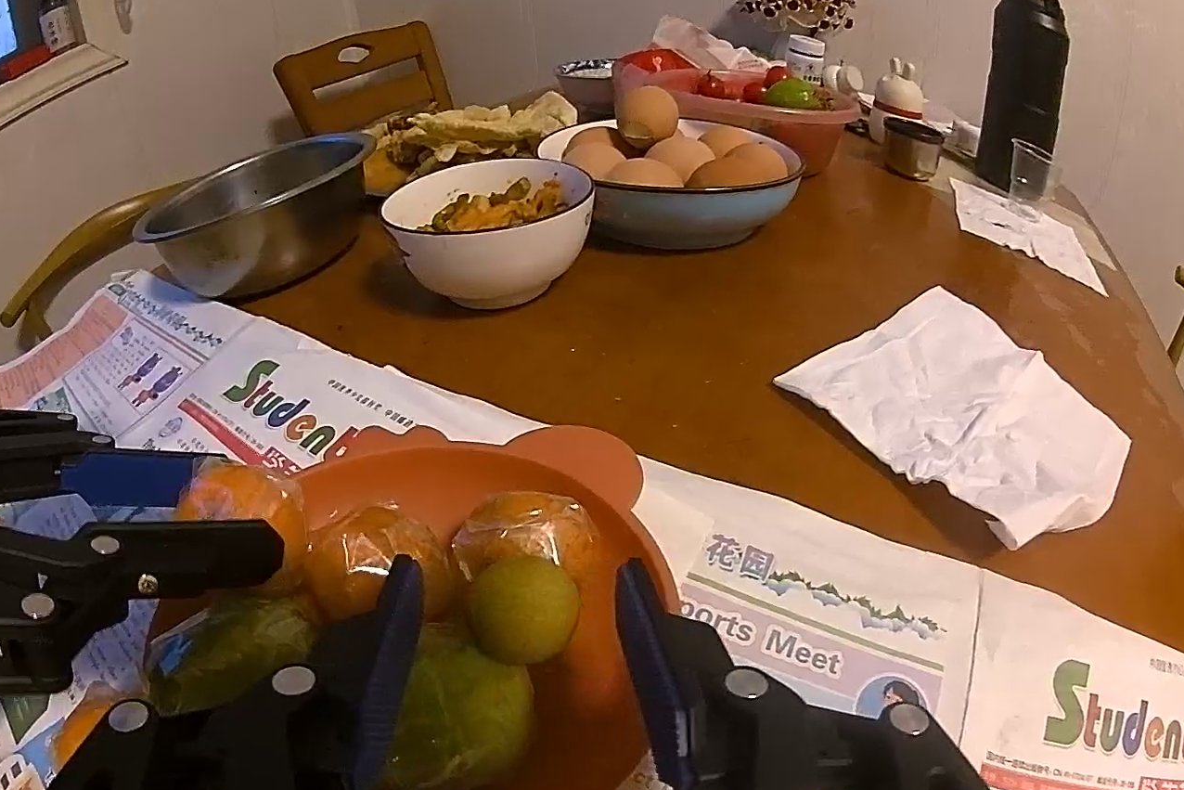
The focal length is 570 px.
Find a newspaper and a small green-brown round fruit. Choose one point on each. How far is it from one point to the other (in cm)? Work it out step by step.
Newspaper: pixel (903, 631), depth ≈ 14.5 cm
Small green-brown round fruit: pixel (521, 602), depth ≈ 12.7 cm
Difference across the image ≈ 12.6 cm
Depth difference = 14.5 - 12.7 = 1.8 cm
Total distance = √(difference across the image² + depth difference²) = √(12.6² + 1.8²) = 12.7 cm
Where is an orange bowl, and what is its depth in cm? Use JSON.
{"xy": [588, 744], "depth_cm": 12.7}
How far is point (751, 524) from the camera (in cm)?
18.3
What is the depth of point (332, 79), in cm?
93.0
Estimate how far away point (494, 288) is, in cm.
27.5
